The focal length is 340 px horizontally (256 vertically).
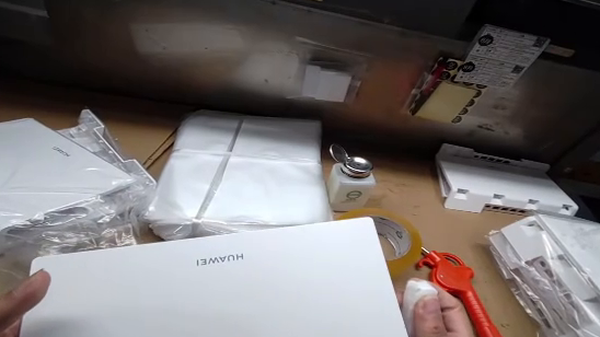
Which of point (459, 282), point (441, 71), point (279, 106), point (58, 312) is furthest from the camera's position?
point (279, 106)

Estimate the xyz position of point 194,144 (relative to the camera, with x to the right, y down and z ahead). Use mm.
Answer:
(-149, -46, 520)

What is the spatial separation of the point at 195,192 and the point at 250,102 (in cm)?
26.4

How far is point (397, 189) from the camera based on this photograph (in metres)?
0.556

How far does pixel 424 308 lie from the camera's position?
22.6cm

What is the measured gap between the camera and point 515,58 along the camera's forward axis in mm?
461

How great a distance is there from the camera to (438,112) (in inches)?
22.35

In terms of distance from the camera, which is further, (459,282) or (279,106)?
(279,106)

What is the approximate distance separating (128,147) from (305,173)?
0.300m

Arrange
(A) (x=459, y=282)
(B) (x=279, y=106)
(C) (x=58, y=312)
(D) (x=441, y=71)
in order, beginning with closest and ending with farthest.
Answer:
(C) (x=58, y=312), (A) (x=459, y=282), (D) (x=441, y=71), (B) (x=279, y=106)

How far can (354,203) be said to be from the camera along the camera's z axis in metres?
0.468

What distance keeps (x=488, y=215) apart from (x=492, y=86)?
0.274 meters

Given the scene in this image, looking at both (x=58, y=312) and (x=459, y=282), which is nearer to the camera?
(x=58, y=312)

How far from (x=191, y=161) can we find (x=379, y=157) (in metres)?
0.328

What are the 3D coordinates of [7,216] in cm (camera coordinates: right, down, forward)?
(-28.0, 6.2, 36.9)

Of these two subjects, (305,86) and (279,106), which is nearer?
(305,86)

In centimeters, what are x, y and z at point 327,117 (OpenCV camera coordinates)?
(5.0, -11.7, 60.1)

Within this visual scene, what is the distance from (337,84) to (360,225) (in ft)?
1.187

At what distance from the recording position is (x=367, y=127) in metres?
0.603

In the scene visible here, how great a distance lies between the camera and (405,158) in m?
0.627

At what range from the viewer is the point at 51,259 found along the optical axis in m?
0.245

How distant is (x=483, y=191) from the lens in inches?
20.64

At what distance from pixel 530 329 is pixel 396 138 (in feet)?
1.366
